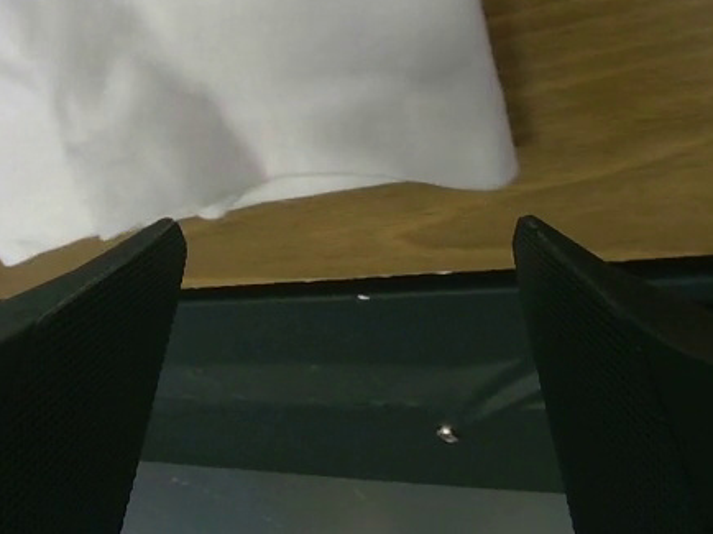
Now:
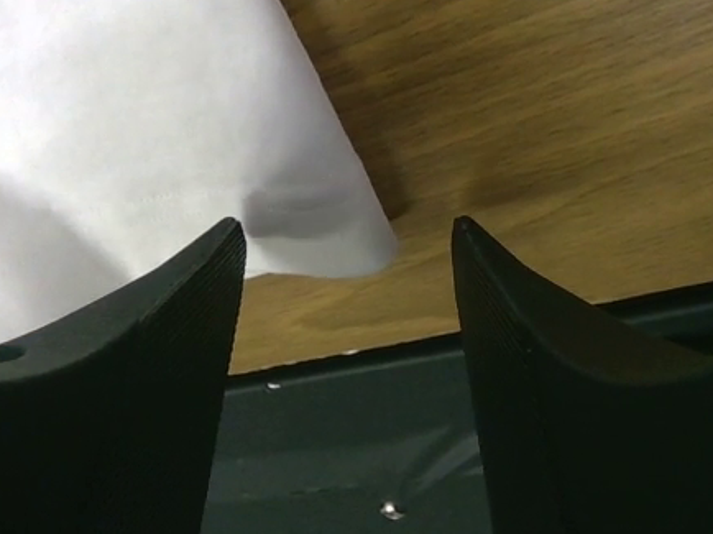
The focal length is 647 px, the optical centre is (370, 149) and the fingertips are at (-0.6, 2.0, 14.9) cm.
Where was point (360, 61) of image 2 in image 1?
out of view
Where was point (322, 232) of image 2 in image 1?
[449, 150]
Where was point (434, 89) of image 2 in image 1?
[580, 28]
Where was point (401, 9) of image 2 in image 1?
out of view
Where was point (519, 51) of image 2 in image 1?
[665, 2]
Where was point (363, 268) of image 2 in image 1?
[485, 183]
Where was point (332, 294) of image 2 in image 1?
[440, 214]
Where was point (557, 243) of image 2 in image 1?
[661, 191]
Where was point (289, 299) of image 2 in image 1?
[399, 214]
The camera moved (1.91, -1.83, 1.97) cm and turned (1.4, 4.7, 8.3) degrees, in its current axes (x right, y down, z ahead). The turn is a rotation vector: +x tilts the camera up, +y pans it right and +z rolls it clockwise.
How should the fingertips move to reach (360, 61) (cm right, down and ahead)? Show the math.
Same point in image 1: out of view, so can't triangulate
Depth by eye: about 13.8 cm
Right of the camera = (x - centre x) * depth / focal length = (360 - 370) * 13.8 / 647 = -0.2 cm
Down from the camera = (y - centre y) * depth / focal length = (61 - 149) * 13.8 / 647 = -1.9 cm
Offset = (right, down, depth) - fingertips = (-0.2, -1.9, 13.8) - (-0.6, 2.0, 14.9) = (0.4, -3.9, -1.1) cm
Between the fingers? no
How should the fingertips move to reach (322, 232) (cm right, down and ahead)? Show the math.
Same point in image 1: (449, 150)
Lens distortion: small
Without the rotation = (449, 150) rotated by (-1.4, -4.7, -8.3) degrees = (396, 158)
Parallax in x = 396 - 322 = 74 px
Pixels from centre = 396 - 370 = 26 px
Depth = (focal length * move right - pixels from centre * move ahead) / parallax = (647 * 1.91 - 26 * 1.97) / 74 = (1235.77 - 51.22) / 74 = 1184.55 / 74 = 16.0 cm
Right of the camera = (x - centre x) * depth / focal length = (322 - 370) * 16.0 / 647 = -1.2 cm
Down from the camera = (y - centre y) * depth / focal length = (232 - 149) * 16.0 / 647 = 2.1 cm
Offset = (right, down, depth) - fingertips = (-1.2, 2.1, 16.0) - (-0.6, 2.0, 14.9) = (-0.6, 0.1, 1.1) cm
Between the fingers? maybe
